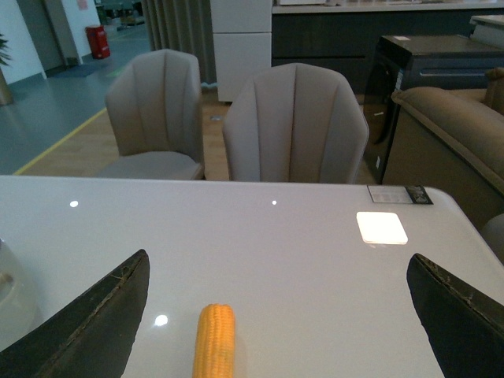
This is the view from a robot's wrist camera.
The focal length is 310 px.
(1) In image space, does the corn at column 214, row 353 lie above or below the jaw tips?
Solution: below
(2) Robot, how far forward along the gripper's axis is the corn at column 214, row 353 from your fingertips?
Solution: 149 millimeters
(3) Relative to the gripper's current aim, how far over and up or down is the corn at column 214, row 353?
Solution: 53 millimeters to the left; 282 millimeters down
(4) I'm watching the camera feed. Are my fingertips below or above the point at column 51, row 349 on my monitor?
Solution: above
